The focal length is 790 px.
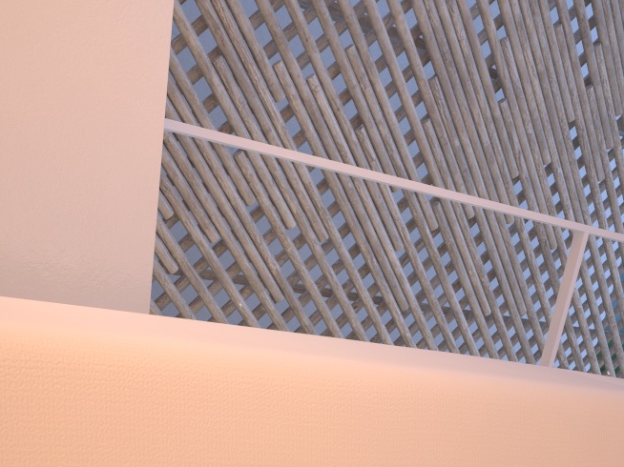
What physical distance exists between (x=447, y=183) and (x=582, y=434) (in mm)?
2600

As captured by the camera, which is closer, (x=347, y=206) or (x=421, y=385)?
(x=421, y=385)

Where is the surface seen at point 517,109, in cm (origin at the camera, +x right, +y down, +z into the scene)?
(71, -39, 315)

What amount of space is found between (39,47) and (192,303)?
6.31 feet

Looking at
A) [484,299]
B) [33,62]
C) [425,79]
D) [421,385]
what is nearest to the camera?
[421,385]

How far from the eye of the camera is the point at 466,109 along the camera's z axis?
3.01 metres

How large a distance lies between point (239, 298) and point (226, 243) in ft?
0.53

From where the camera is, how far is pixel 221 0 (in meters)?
2.50

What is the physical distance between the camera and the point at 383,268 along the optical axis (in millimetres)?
2883

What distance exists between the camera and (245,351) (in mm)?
358

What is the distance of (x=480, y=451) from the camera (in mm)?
396

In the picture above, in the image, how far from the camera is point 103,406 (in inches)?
12.2

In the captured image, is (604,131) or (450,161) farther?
(604,131)

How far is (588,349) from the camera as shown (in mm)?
3565

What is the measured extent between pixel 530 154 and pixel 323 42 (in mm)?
907

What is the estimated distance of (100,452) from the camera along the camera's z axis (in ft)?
0.99

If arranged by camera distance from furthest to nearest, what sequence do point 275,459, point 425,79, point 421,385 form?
point 425,79 → point 421,385 → point 275,459

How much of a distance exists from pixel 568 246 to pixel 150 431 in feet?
11.0

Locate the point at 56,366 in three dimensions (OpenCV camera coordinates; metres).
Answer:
(-0.10, 0.05, 0.31)

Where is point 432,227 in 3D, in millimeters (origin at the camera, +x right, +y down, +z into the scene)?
(418, -16, 2987)

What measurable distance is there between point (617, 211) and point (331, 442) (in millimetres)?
3409

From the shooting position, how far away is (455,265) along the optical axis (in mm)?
3073

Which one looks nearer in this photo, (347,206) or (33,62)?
(33,62)
